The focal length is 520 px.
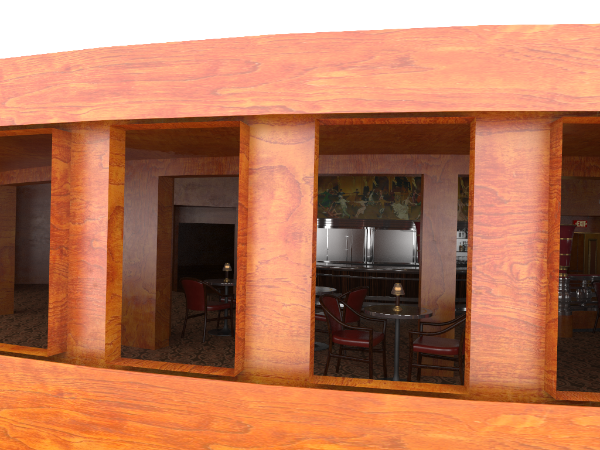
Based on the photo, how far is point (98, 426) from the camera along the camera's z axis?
3.07 m

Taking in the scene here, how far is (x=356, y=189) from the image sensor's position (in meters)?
14.8

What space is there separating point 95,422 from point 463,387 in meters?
2.13

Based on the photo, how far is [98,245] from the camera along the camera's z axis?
131 inches

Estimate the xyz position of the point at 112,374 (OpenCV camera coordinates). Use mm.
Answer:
(-1102, 836, 3049)

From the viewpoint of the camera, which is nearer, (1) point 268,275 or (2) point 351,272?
(1) point 268,275

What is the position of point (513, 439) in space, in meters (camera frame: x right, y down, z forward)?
(1.07, 1.04, 2.61)

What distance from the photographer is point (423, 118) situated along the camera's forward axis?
2741 millimetres

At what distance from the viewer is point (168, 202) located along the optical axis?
630cm

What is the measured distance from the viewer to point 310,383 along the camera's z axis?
2988 mm

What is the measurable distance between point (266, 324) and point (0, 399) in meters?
1.82

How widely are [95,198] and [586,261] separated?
52.8ft

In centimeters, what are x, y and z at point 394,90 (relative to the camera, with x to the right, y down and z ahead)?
(49, -74, 270)

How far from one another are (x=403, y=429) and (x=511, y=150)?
5.22 ft

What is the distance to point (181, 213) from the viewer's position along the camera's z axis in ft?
48.6

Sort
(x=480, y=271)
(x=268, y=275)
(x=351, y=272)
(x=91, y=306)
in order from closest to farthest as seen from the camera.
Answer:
1. (x=480, y=271)
2. (x=268, y=275)
3. (x=91, y=306)
4. (x=351, y=272)

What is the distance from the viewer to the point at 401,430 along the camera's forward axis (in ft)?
8.82

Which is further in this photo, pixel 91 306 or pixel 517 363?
pixel 91 306

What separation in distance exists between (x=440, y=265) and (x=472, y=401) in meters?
2.75

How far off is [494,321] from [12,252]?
26.0ft

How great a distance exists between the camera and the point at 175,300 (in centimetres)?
1038

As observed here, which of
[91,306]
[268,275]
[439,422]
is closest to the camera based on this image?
[439,422]

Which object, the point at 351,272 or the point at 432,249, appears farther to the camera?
the point at 351,272
